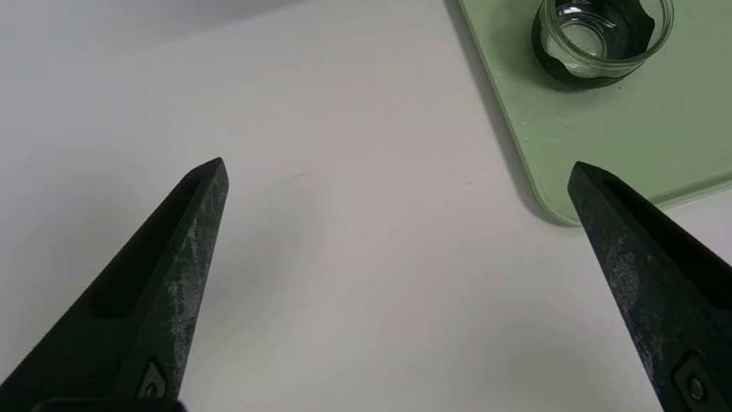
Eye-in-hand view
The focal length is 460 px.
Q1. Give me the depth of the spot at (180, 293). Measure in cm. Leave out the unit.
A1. 8.7

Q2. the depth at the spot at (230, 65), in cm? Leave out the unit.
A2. 33.3

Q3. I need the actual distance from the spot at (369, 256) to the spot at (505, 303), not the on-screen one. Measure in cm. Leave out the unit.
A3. 9.2

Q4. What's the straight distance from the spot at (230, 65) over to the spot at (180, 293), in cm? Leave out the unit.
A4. 28.1

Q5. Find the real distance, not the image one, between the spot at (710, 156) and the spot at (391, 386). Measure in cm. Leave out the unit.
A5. 26.2

